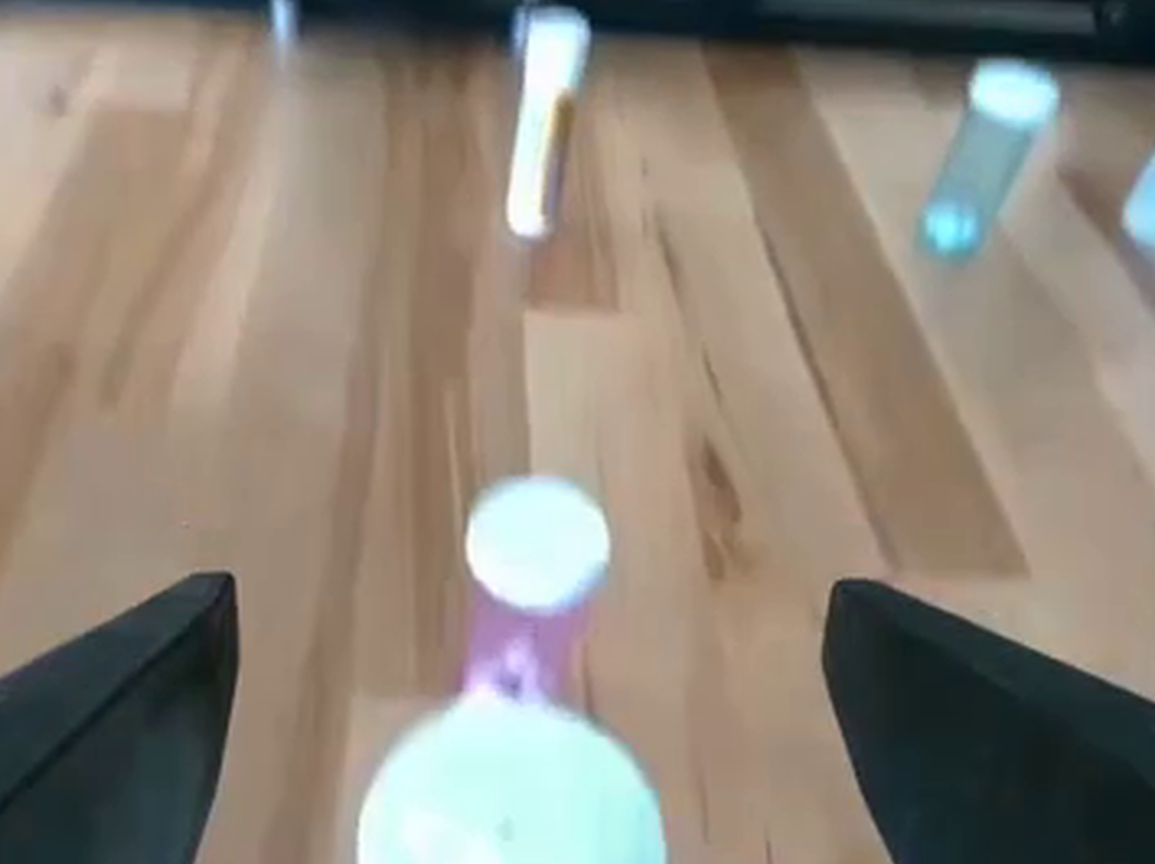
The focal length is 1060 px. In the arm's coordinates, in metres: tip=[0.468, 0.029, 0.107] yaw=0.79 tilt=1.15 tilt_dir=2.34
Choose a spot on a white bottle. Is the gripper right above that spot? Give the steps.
White bottle: pixel (500, 849)
Going straight down, the gripper lands at: (526, 785)
Gap right in the picture ≈ -0.004 m
Gap up in the picture ≈ -0.008 m
Picture right, in the arm's axes = (cos(yaw), sin(yaw)) = (cos(0.79), sin(0.79)) = (0.704, 0.710)
Picture up, in the arm's axes = (-sin(yaw), cos(yaw)) = (-0.710, 0.704)
Move = gap right · picture right + gap up · picture up = -0.004 · (0.704, 0.710) + (-0.008) · (-0.710, 0.704) = (0.003, -0.008) m
Target = tip + move = (0.468, 0.029) + (0.003, -0.008) = (0.471, 0.021) m
Distance to move = √(0.003² + (-0.008)²) = 0.009 m
Lined up (within 0.02 m)? 0.009 < 0.02, so yes
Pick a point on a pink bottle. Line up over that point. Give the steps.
Pink bottle: pixel (530, 585)
Going straight down, the gripper lands at: (526, 785)
Gap right in the picture ≈ 0.006 m
Gap up in the picture ≈ 0.057 m
Picture right, in the arm's axes = (cos(yaw), sin(yaw)) = (cos(0.79), sin(0.79)) = (0.704, 0.710)
Picture up, in the arm's axes = (-sin(yaw), cos(yaw)) = (-0.710, 0.704)
Move = gap right · picture right + gap up · picture up = 0.006 · (0.704, 0.710) + 0.057 · (-0.710, 0.704) = (-0.036, 0.044) m
Target = tip + move = (0.468, 0.029) + (-0.036, 0.044) = (0.432, 0.073) m
Distance to move = √((-0.036)² + 0.044²) = 0.057 m
Lined up before the move (within 0.02 m)? 0.057 ≥ 0.02, so no
